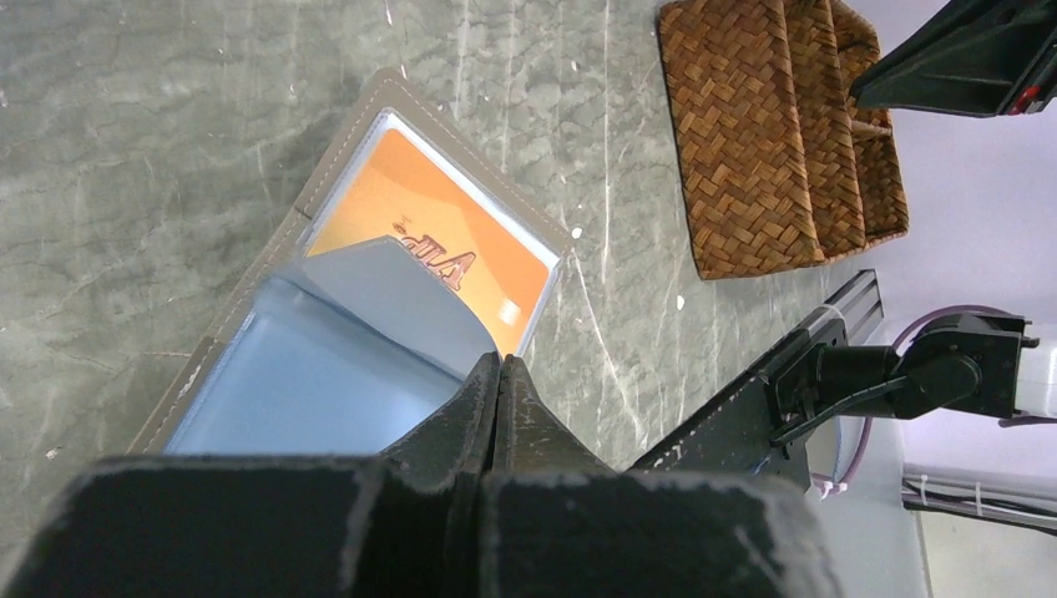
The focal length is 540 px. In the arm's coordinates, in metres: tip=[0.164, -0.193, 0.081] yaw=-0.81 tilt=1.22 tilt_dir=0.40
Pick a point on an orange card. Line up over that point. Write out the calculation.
Orange card: at (405, 202)
Going straight down, the gripper lands at: (423, 370)
Offset right in the picture: about -0.008 m
Offset up in the picture: about 0.057 m
Picture right, in the arm's axes = (cos(yaw), sin(yaw)) = (cos(-0.81), sin(-0.81)) = (0.689, -0.724)
Picture up, in the arm's axes = (-sin(yaw), cos(yaw)) = (0.724, 0.689)
Move = offset right * picture right + offset up * picture up = -0.008 * (0.689, -0.724) + 0.057 * (0.724, 0.689) = (0.036, 0.045) m
Target = tip + move = (0.164, -0.193) + (0.036, 0.045) = (0.200, -0.148) m
Distance to move = sqrt(0.036^2 + 0.045^2) = 0.058 m
Lined up before moving (within 0.02 m)? 0.058 >= 0.02, so no
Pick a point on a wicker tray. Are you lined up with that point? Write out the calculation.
Wicker tray: at (787, 158)
Going straight down, the gripper lands at: (423, 370)
Offset right in the picture: about 0.216 m
Offset up in the picture: about 0.134 m
Picture right, in the arm's axes = (cos(yaw), sin(yaw)) = (cos(-0.81), sin(-0.81)) = (0.689, -0.724)
Picture up, in the arm's axes = (-sin(yaw), cos(yaw)) = (0.724, 0.689)
Move = offset right * picture right + offset up * picture up = 0.216 * (0.689, -0.724) + 0.134 * (0.724, 0.689) = (0.246, -0.064) m
Target = tip + move = (0.164, -0.193) + (0.246, -0.064) = (0.410, -0.257) m
Distance to move = sqrt(0.246^2 + (-0.064)^2) = 0.254 m
Lined up (within 0.02 m)? 0.254 >= 0.02, so no
